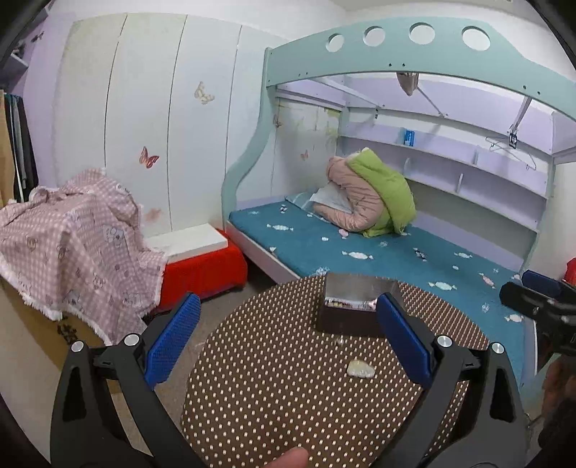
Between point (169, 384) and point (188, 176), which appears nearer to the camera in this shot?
point (169, 384)

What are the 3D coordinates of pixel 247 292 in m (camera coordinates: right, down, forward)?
(-0.269, 0.405, 1.422)

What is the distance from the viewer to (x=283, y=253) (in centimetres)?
113.0

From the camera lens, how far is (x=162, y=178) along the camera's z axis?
1.152 metres

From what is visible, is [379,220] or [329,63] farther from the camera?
[379,220]

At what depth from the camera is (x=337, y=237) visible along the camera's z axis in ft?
4.363

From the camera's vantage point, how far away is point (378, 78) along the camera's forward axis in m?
1.476

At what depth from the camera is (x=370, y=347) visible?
1.043 feet

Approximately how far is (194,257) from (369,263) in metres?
0.946

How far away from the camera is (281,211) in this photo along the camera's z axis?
1620 mm

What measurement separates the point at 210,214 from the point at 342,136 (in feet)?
4.484

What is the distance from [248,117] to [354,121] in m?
1.049

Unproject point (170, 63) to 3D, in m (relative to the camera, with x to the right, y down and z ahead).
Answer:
(-0.686, -0.984, 0.865)

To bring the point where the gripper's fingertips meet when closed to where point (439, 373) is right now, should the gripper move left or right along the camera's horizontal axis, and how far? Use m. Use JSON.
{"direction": "right", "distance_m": 0.049}

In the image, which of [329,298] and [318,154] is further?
[318,154]

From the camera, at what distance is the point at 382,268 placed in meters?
1.043

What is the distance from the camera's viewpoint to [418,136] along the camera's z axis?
1.406m

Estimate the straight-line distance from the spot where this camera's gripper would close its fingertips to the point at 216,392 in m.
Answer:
0.226

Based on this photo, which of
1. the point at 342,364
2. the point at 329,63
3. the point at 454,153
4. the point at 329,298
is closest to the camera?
the point at 342,364

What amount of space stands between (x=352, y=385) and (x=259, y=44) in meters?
1.793

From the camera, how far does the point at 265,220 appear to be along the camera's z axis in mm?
1466

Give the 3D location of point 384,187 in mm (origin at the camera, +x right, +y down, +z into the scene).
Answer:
(620, -288, 1305)

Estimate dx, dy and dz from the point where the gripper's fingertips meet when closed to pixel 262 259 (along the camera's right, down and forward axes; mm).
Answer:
(-141, 120, 1088)

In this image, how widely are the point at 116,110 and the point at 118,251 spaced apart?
785 mm

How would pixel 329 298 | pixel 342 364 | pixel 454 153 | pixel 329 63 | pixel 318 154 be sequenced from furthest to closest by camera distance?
pixel 318 154, pixel 454 153, pixel 329 63, pixel 329 298, pixel 342 364

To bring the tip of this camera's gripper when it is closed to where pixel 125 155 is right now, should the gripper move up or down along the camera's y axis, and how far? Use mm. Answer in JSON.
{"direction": "up", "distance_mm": 465}

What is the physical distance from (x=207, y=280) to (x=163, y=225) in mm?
463
